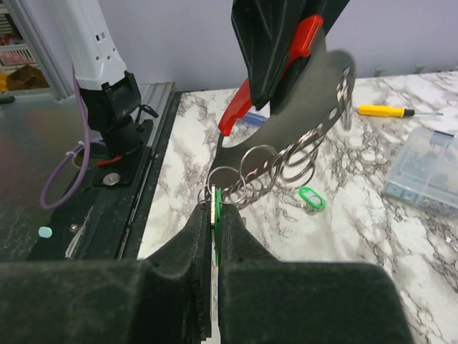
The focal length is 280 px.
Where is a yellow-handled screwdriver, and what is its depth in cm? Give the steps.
Location: (366, 110)
Opposite edges: (358, 109), (442, 114)
Apparent size = √((442 - 358)² + (114 - 109)²) = 84 px
Real size ≈ 15.4 cm
Depth = focal length × real size / apparent size = 280 × 15.4 / 84 = 51.3 cm
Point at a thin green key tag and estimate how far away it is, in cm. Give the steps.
Location: (308, 193)
Opposite edges: (300, 188), (324, 208)
Apparent size = √((324 - 300)² + (208 - 188)²) = 31 px
Real size ≈ 4.7 cm
Depth = focal length × real size / apparent size = 280 × 4.7 / 31 = 42.5 cm
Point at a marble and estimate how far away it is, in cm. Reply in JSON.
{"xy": [363, 226], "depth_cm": 37.4}
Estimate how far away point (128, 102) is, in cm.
46.2
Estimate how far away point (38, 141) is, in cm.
60.3
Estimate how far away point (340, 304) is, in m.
0.030
